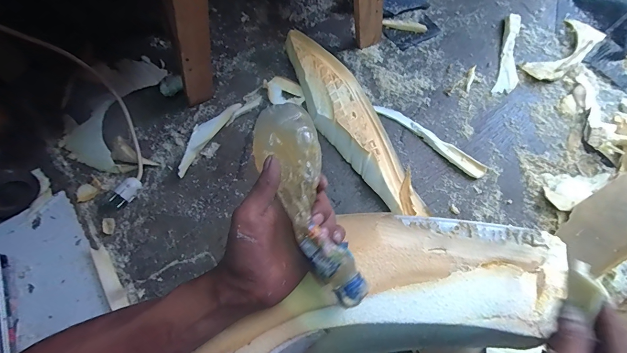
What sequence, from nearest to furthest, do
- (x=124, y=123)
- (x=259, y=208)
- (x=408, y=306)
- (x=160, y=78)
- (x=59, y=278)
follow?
(x=259, y=208) → (x=408, y=306) → (x=59, y=278) → (x=124, y=123) → (x=160, y=78)

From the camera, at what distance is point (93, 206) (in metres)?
0.64

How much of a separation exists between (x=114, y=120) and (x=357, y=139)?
0.48 meters

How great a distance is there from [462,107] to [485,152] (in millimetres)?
112

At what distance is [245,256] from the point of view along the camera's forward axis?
0.29 meters

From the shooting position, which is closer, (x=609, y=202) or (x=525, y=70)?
(x=609, y=202)

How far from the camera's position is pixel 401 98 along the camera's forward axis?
745mm

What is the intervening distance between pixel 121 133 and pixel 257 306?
0.53 metres

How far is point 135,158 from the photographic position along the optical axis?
2.197ft

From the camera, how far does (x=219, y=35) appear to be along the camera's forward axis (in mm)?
786

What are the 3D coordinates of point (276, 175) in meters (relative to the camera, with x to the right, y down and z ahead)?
(-0.034, -0.001, 0.306)

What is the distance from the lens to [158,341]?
292 mm

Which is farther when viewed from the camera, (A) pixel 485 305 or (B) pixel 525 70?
(B) pixel 525 70

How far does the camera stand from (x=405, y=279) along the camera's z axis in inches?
14.67

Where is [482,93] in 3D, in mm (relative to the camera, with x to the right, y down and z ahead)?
(378, -186, 751)

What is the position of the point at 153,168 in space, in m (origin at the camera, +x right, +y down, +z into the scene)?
(-0.320, -0.016, 0.671)

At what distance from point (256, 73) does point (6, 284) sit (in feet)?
1.95

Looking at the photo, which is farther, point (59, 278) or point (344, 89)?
point (344, 89)

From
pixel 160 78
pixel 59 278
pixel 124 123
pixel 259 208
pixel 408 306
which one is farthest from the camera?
pixel 160 78

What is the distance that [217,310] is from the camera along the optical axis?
0.978ft

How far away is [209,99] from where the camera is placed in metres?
0.72

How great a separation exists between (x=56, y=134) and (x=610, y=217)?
107.1cm

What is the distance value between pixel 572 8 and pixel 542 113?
1.092 feet
